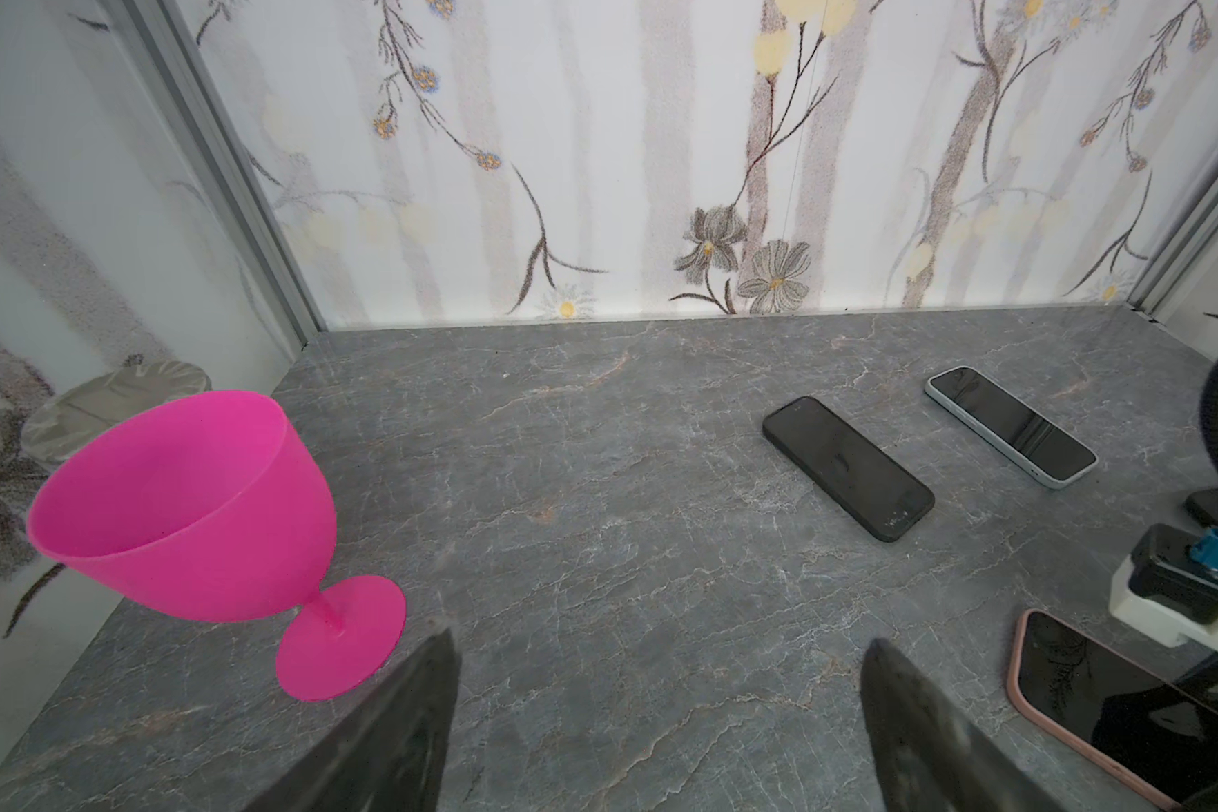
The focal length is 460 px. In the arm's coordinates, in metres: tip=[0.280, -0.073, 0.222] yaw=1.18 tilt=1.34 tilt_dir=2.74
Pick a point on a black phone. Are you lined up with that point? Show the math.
Black phone: pixel (863, 479)
Going straight down, the gripper lands: below the picture
Error right in the picture: about 0.195 m
Error up in the picture: about 0.224 m
Picture right, in the arm's axes = (cos(yaw), sin(yaw)) = (cos(1.18), sin(1.18)) = (0.381, 0.925)
Picture up, in the arm's axes = (-sin(yaw), cos(yaw)) = (-0.925, 0.381)
Move = error right * picture right + error up * picture up = 0.195 * (0.381, 0.925) + 0.224 * (-0.925, 0.381) = (-0.133, 0.266) m
Target = tip + move = (0.280, -0.073) + (-0.133, 0.266) = (0.147, 0.193) m
Length of the move = sqrt((-0.133)^2 + 0.266^2) = 0.297 m
Lined up (within 0.02 m)? 0.297 >= 0.02, so no
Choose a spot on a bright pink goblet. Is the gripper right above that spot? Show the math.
Bright pink goblet: pixel (131, 503)
Going straight down, the gripper lands: below the picture
Error right in the picture: about -0.224 m
Error up in the picture: about 0.089 m
Picture right, in the arm's axes = (cos(yaw), sin(yaw)) = (cos(1.18), sin(1.18)) = (0.381, 0.925)
Picture up, in the arm's axes = (-sin(yaw), cos(yaw)) = (-0.925, 0.381)
Move = error right * picture right + error up * picture up = -0.224 * (0.381, 0.925) + 0.089 * (-0.925, 0.381) = (-0.168, -0.173) m
Target = tip + move = (0.280, -0.073) + (-0.168, -0.173) = (0.112, -0.246) m
Length of the move = sqrt((-0.168)^2 + (-0.173)^2) = 0.241 m
Lined up (within 0.02 m)? 0.241 >= 0.02, so no
